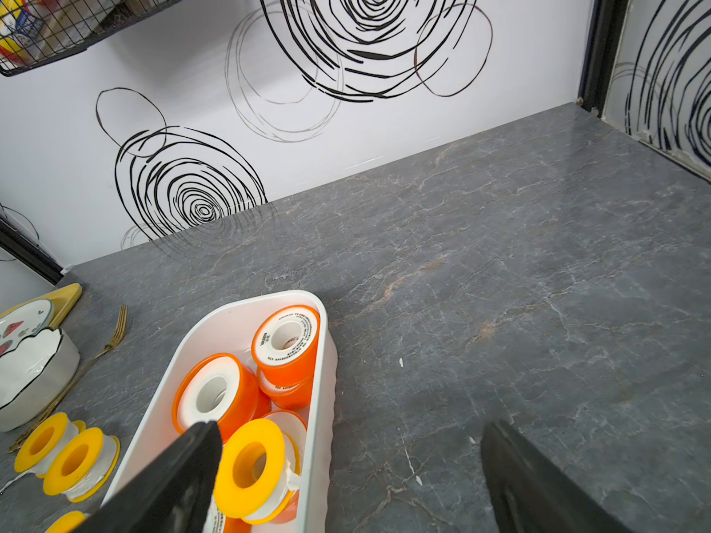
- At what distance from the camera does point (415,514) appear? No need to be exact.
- 21 cm
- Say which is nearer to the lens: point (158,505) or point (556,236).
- point (158,505)
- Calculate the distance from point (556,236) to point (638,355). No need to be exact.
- 14 cm
